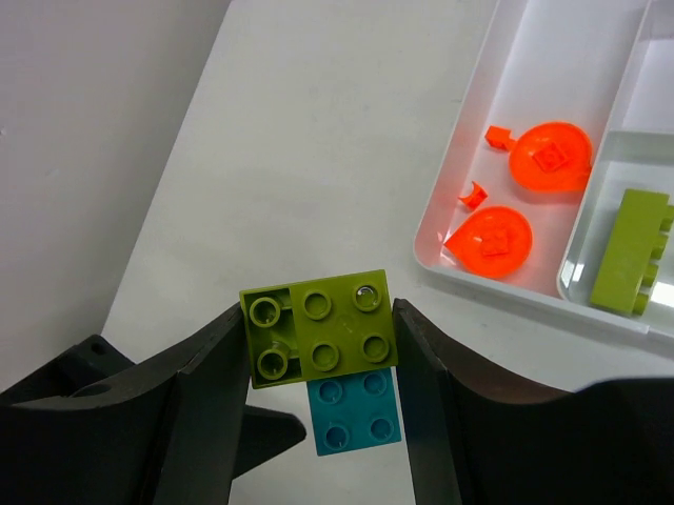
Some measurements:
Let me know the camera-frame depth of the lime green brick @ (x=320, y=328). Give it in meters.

0.130

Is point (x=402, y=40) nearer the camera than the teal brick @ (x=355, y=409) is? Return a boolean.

False

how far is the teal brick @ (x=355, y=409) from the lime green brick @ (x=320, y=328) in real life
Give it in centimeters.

2.9

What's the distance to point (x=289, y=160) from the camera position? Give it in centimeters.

42.6

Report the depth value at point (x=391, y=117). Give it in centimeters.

36.3

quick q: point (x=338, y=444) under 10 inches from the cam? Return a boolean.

True

